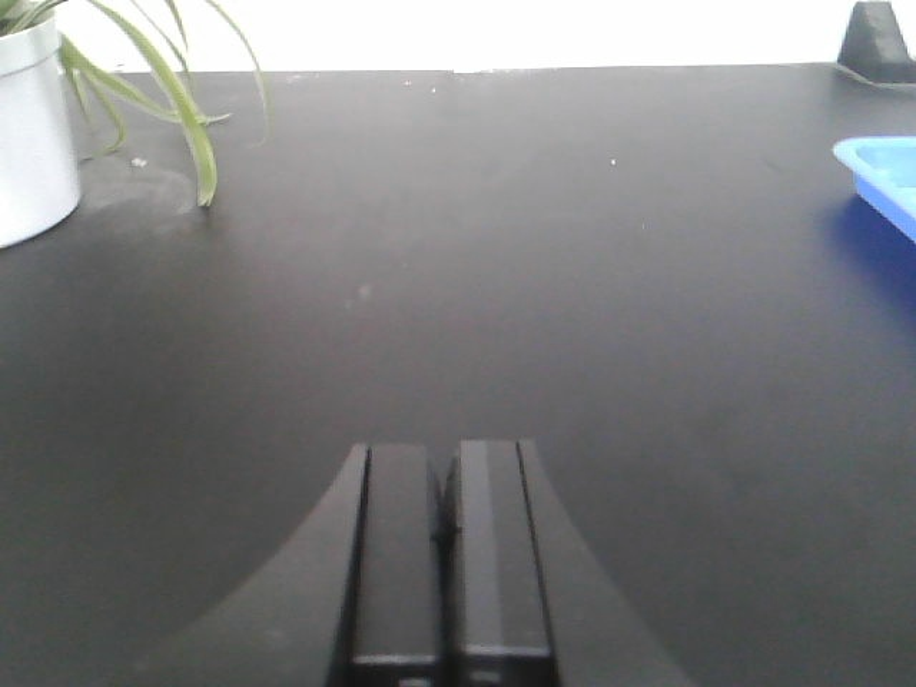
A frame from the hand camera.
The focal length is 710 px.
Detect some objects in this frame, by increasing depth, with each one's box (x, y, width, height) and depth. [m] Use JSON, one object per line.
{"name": "black plastic object", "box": [512, 441, 182, 246], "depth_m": 0.074}
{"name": "black plastic object", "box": [112, 445, 256, 242], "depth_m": 0.074}
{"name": "black plastic object", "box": [449, 442, 106, 245], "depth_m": 0.078}
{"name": "black plastic object", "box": [351, 445, 91, 242], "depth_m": 0.080}
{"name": "white plant pot", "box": [0, 17, 80, 231], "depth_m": 0.477}
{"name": "blue plastic tray", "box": [833, 136, 83, 106], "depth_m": 0.543}
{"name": "black plastic object", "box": [837, 1, 79, 82], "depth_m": 0.778}

